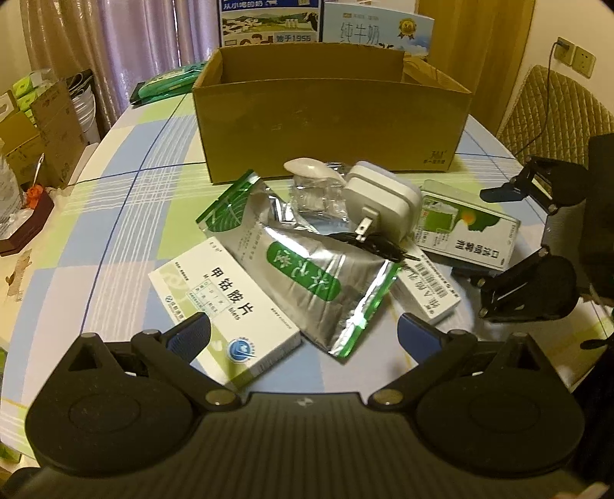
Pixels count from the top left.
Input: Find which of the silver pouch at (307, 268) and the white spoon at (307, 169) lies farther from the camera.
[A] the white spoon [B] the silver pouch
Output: [A] the white spoon
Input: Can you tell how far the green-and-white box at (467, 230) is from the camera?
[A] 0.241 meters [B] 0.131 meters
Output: [A] 0.241 meters
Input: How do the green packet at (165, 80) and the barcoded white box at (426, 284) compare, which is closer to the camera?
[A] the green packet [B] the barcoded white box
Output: [B] the barcoded white box
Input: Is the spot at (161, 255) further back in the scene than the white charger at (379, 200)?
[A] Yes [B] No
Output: [A] Yes
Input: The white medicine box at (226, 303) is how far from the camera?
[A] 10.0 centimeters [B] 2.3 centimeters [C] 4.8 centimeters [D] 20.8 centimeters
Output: [D] 20.8 centimeters
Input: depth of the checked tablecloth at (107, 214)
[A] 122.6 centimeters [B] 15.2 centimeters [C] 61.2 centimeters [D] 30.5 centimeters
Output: [D] 30.5 centimeters
